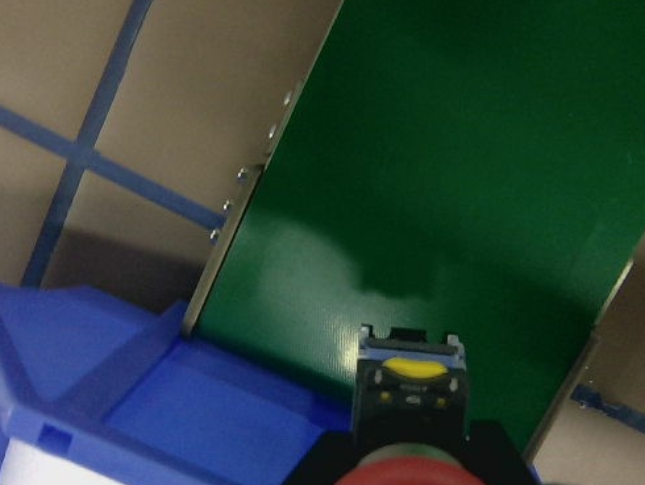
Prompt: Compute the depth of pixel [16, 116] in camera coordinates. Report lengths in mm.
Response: It's roughly 320 millimeters from the lens.

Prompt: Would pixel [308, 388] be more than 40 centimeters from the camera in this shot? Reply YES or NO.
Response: NO

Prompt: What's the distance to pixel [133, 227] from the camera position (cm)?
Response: Roughly 32.4 centimeters from the viewpoint.

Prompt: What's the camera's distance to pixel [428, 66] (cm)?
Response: 23.0 centimeters, roughly.

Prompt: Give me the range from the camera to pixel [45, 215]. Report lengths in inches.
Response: I'd estimate 12.9 inches.

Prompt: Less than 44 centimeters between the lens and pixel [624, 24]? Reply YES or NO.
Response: YES

